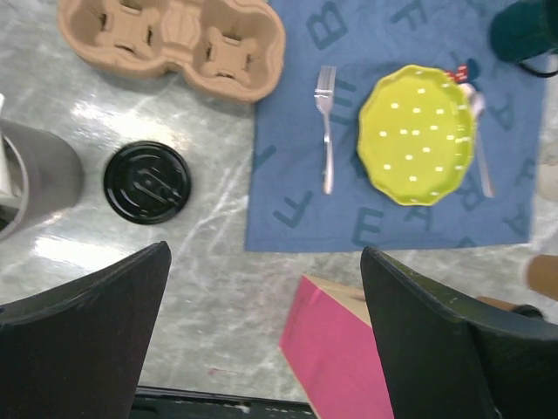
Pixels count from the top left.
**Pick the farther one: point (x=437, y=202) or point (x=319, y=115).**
point (x=437, y=202)

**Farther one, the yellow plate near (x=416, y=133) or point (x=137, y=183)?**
the yellow plate near (x=416, y=133)

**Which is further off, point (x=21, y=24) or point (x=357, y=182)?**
point (x=357, y=182)

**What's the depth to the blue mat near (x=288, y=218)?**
45.2 cm

